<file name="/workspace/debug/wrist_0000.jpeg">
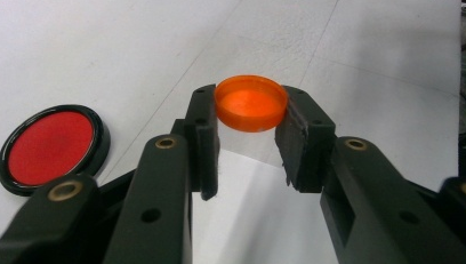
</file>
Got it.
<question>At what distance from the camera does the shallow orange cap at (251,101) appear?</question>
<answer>3 in</answer>
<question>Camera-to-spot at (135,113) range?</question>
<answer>7 in</answer>
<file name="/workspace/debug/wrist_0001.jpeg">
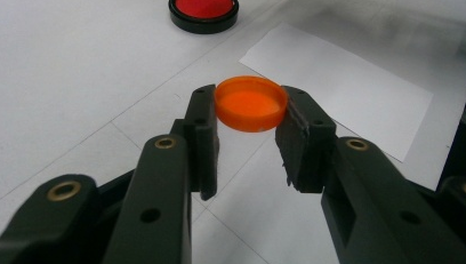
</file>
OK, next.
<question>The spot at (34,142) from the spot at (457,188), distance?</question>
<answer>8 in</answer>
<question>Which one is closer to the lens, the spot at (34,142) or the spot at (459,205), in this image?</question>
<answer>the spot at (459,205)</answer>
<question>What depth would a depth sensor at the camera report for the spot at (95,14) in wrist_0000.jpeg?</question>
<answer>10 in</answer>
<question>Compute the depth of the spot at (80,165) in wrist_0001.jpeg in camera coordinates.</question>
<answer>6 in</answer>
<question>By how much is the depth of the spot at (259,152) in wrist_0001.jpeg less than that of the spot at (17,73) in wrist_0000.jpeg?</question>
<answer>2 in</answer>
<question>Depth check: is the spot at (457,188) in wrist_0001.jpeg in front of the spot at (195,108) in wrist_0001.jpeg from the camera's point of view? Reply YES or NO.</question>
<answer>YES</answer>
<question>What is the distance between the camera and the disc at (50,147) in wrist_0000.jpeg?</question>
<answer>6 in</answer>
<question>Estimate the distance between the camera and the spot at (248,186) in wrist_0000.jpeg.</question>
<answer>6 in</answer>
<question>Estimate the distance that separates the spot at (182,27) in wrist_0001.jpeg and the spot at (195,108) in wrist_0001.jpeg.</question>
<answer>7 in</answer>
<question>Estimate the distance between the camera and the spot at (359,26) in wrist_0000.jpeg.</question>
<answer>9 in</answer>
